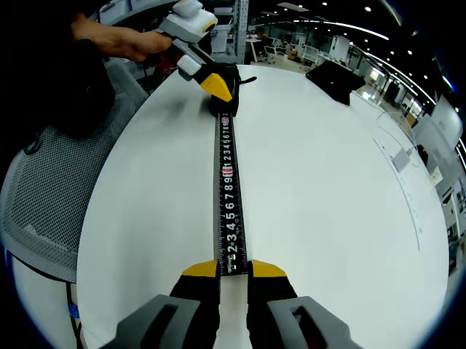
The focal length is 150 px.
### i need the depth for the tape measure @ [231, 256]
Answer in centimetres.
11.1 centimetres

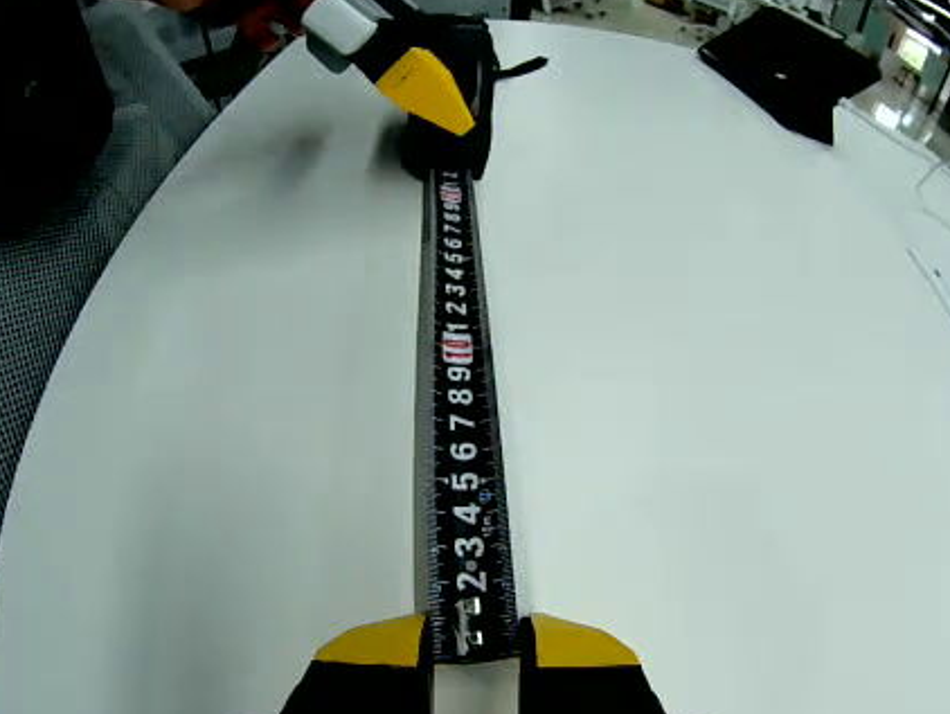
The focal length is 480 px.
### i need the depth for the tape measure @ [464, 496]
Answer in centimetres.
12.8 centimetres

